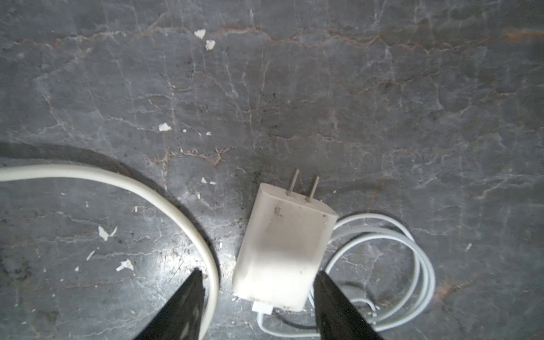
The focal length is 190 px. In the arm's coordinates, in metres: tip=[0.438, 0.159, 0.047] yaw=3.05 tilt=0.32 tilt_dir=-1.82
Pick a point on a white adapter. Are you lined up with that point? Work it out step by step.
White adapter: at (291, 221)
Spot straight below the gripper: (256, 262)
Error right in the picture ≈ 0.018 m
Error up in the picture ≈ 0.023 m
Picture right, in the arm's axes = (cos(yaw), sin(yaw)) = (cos(3.05), sin(3.05)) = (-0.996, 0.091)
Picture up, in the arm's axes = (-sin(yaw), cos(yaw)) = (-0.091, -0.996)
Move = error right * picture right + error up * picture up = 0.018 * (-0.996, 0.091) + 0.023 * (-0.091, -0.996) = (-0.020, -0.021) m
Goal = tip + move = (0.438, 0.159) + (-0.020, -0.021) = (0.418, 0.138) m
Distance to move = sqrt((-0.020)^2 + (-0.021)^2) = 0.029 m
Lined up (within 0.02 m)? 0.029 >= 0.02, so no
